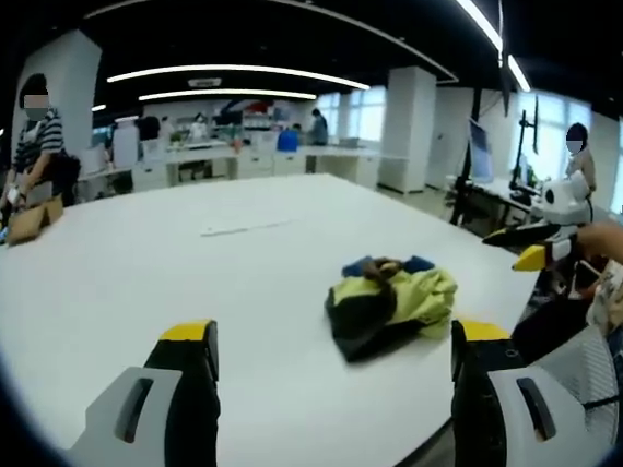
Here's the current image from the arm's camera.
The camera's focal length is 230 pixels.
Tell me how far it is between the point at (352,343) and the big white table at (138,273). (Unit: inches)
16.7 inches
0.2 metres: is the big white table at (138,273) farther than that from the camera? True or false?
True
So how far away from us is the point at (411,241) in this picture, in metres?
0.568 metres
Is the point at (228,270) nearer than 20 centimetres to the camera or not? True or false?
False
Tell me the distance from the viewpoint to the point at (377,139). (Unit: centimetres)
458.9 centimetres
